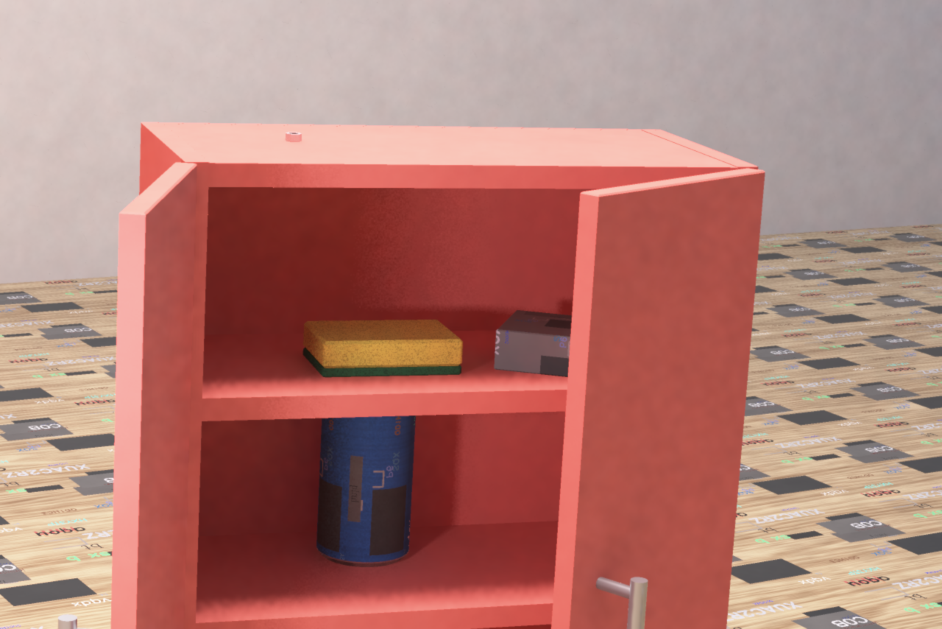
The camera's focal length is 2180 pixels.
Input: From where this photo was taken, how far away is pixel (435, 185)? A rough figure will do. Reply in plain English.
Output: The depth at pixel (435, 185) is 1.4 m.
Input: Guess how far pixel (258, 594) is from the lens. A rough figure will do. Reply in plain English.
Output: In this image, the depth of pixel (258, 594) is roughly 1.5 m.
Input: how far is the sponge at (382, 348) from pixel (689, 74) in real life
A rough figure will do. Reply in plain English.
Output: A straight line from pixel (689, 74) to the sponge at (382, 348) would be 3.2 m long.
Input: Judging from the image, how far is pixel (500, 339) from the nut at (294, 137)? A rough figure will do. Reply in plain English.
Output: Going straight from pixel (500, 339) to the nut at (294, 137) covers 0.2 m.
